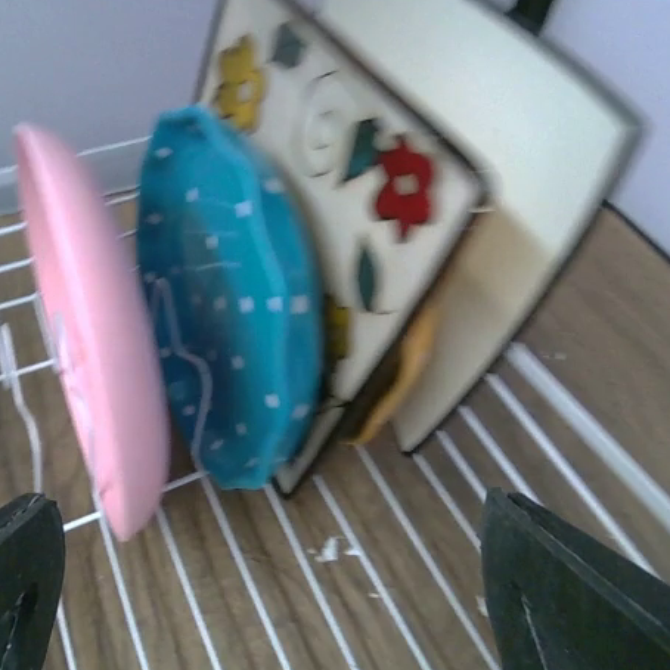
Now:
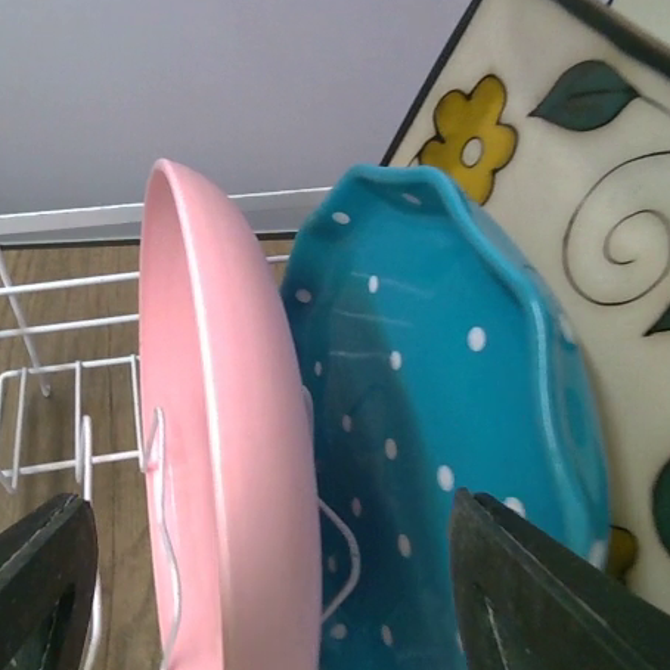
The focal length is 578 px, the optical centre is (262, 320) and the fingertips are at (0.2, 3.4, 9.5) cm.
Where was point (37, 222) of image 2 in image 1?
out of view
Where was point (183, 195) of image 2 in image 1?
[41, 153]
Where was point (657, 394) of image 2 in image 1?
[346, 221]
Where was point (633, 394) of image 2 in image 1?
[337, 225]
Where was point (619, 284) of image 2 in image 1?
[321, 161]
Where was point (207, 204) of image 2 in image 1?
[60, 158]
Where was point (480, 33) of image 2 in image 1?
[232, 7]
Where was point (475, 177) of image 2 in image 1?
[248, 109]
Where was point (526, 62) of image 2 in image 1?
[259, 26]
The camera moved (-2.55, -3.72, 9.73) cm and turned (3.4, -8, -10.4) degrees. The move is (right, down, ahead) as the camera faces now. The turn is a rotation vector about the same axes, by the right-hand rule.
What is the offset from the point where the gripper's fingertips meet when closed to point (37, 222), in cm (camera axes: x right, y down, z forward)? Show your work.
In image 1: out of view, so can't triangulate
Estimated depth ≈ 26.0 cm
Right of the camera = (x - centre x) × depth / focal length = (37 - 262) × 26.0 / 578 = -10.1 cm
Down from the camera = (y - centre y) × depth / focal length = (222 - 320) × 26.0 / 578 = -4.4 cm
From the fingertips = (right, down, depth) - fingertips = (-10.1, -4.4, 26.0) - (0.2, 3.4, 9.5) = (-10.3, -7.8, 16.5) cm
Would the fingertips close on that exact spot? no
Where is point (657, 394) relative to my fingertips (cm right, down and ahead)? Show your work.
In image 1: (346, 221)
Lens distortion: small
Corrected for the turn = (346, 221) rotated by (-3.4, 8, 10.4) degrees = (443, 278)
Shift in x = 443 - 657 = -214 px
Pixels from centre = 443 - 262 = 181 px
Depth = (focal length × move right - pixels from centre × move ahead) / shift = (578 × (-2.55) - 181 × 9.73) / (-214) = (-1473.9 - 1761.13) / (-214) = -3235.03 / (-214) = 15.1 cm
Right of the camera ≈ 10.5 cm
Down from the camera ≈ 2.0 cm
From the fingertips = (right, down, depth) - fingertips = (10.5, 2.0, 15.1) - (0.2, 3.4, 9.5) = (10.3, -1.4, 5.6) cm
Would the fingertips close on that exact spot? no
